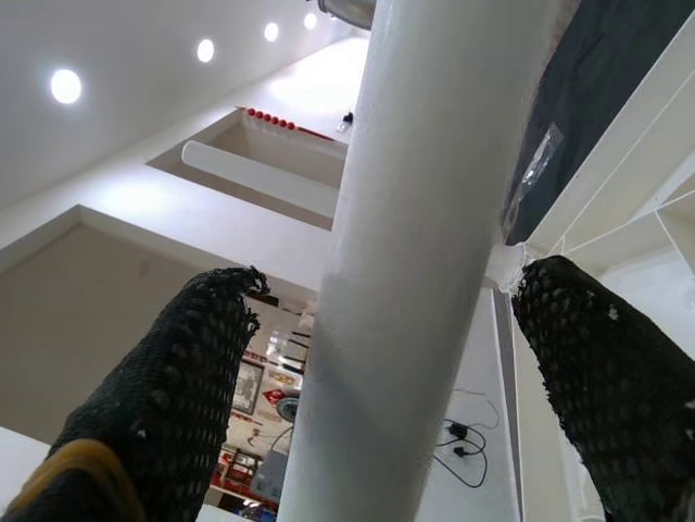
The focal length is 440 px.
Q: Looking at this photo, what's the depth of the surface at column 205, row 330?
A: 74 millimeters.
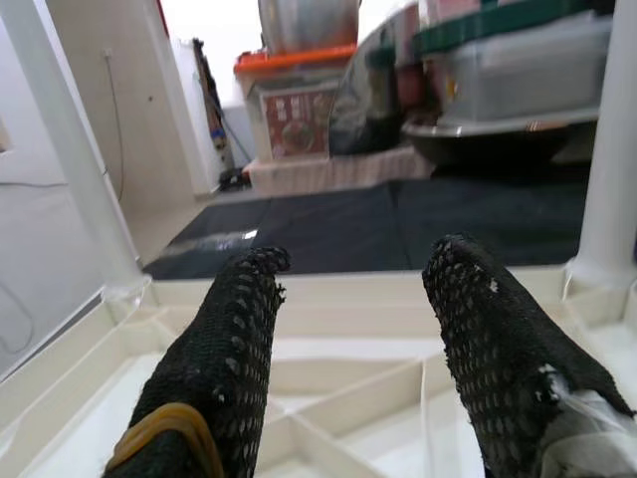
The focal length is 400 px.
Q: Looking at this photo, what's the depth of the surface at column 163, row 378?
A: 63 millimeters.
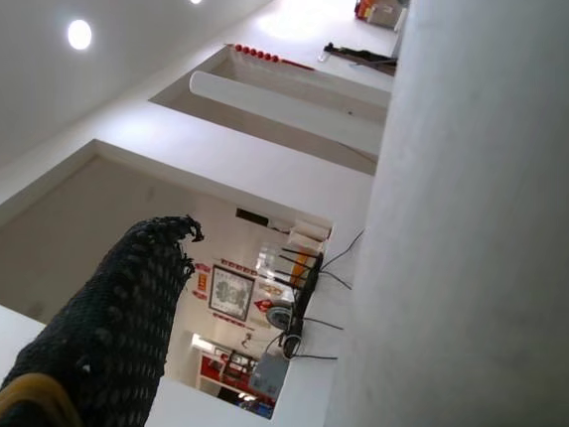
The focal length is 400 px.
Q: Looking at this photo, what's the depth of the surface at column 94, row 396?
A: 61 millimeters.
